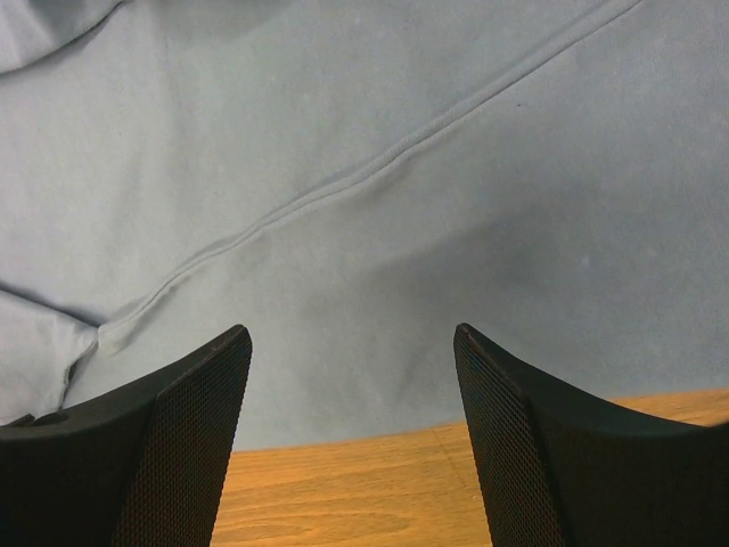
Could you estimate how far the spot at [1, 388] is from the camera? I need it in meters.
0.333 meters
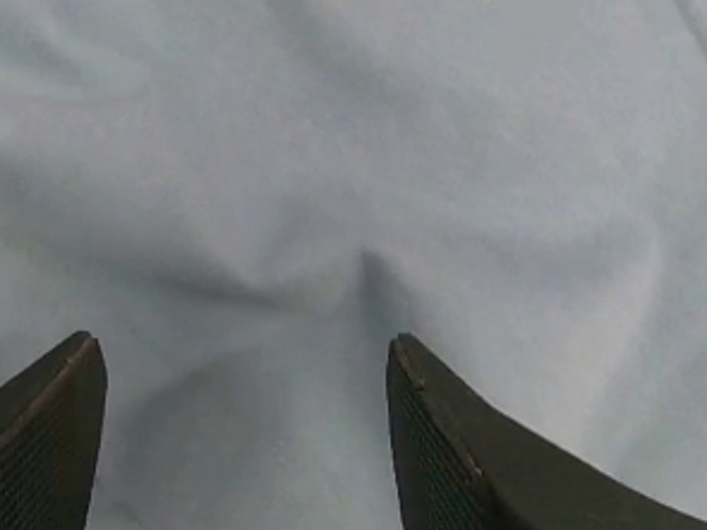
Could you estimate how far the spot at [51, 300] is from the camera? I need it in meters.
0.175 meters
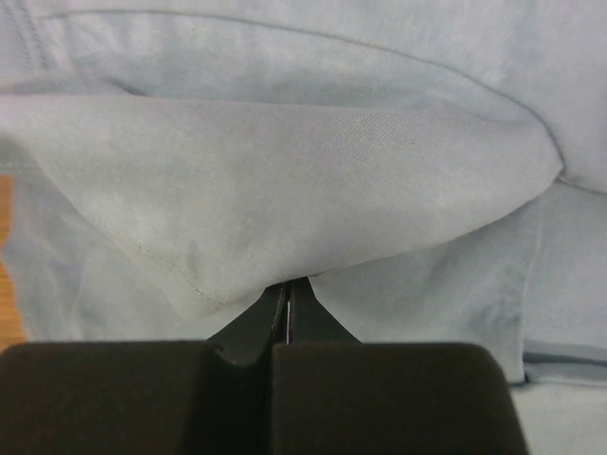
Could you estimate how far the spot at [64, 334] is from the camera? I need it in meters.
0.224 meters
